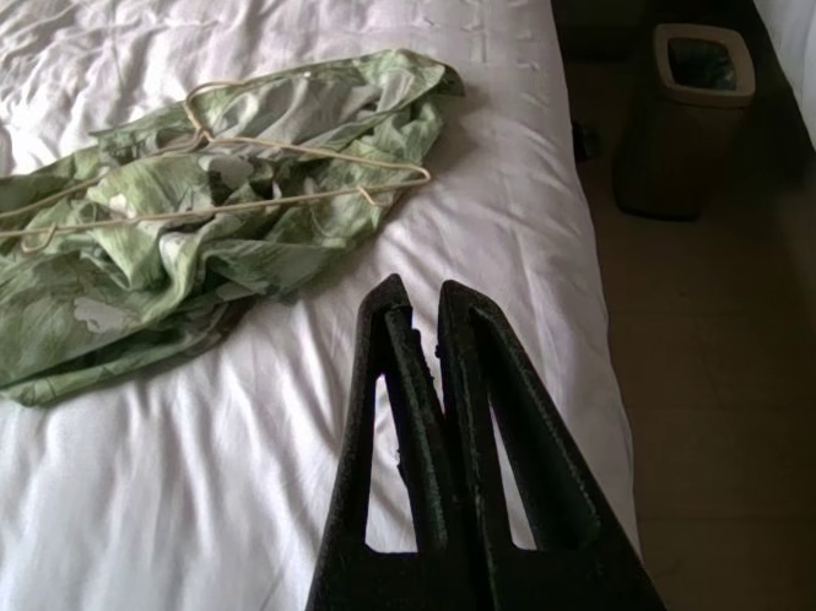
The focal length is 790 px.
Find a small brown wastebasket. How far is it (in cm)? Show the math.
Position in the image: (684, 120)
Edges: (656, 217), (714, 27)
Size in pixels = √((714 − 656)² + (217 − 27)²) = 199 px
Real size ≈ 36.9 cm
Distance = focal length × real size / size in pixels = 790 × 36.9 / 199 = 146.5 cm
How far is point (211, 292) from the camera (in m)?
0.646
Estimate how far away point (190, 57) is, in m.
0.906
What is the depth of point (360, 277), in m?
0.683
